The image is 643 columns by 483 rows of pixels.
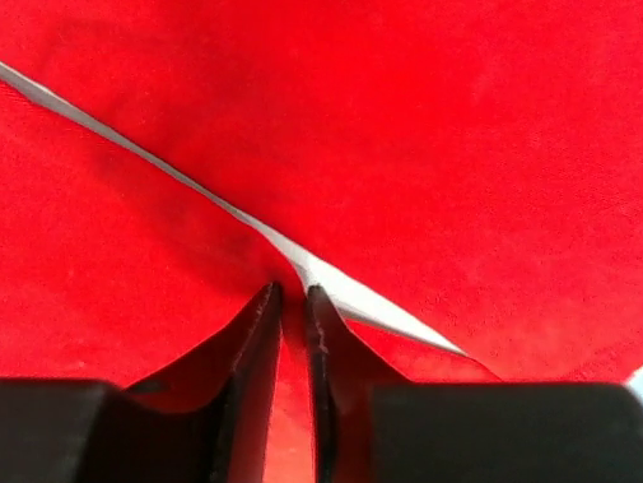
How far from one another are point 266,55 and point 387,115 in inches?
1.27

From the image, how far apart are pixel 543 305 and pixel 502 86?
88 mm

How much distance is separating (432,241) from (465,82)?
1.97 inches

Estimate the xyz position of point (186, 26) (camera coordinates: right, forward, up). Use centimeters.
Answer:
(-2.8, 10.4, 4.5)

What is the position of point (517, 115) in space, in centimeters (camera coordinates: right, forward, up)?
(4.9, 12.5, 3.1)

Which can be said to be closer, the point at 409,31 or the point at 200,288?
the point at 409,31

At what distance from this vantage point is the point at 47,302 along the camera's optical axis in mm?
156

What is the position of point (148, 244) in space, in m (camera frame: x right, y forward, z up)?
(-0.050, 0.144, -0.001)

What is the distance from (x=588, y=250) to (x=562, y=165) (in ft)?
0.12

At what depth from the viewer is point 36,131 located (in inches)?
4.63

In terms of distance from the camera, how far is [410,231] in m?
0.15

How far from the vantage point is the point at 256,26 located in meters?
0.10

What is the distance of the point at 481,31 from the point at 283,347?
0.390 ft

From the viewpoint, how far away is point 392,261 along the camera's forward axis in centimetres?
15.5

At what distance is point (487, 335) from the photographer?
184mm

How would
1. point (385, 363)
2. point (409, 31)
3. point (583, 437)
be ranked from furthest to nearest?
point (409, 31)
point (385, 363)
point (583, 437)

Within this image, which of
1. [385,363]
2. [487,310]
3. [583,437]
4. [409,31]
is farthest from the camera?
[487,310]

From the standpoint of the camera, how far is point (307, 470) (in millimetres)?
245

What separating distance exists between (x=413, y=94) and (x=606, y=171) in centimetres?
6.2

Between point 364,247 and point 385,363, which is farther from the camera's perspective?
point 364,247

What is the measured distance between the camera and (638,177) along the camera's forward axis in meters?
0.14

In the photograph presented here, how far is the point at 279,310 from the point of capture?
0.15 metres

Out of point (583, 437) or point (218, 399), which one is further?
point (218, 399)
